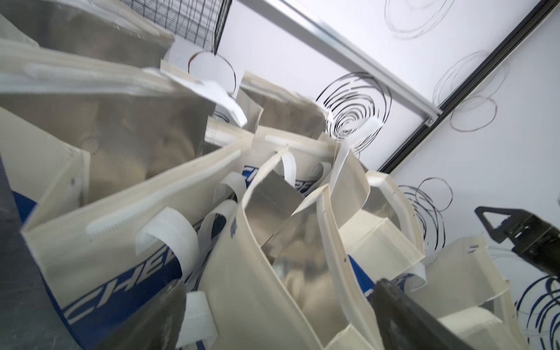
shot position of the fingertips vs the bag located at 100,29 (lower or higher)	lower
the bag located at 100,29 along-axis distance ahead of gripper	0.23 meters
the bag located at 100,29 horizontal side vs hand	left
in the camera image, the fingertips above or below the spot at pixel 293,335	above
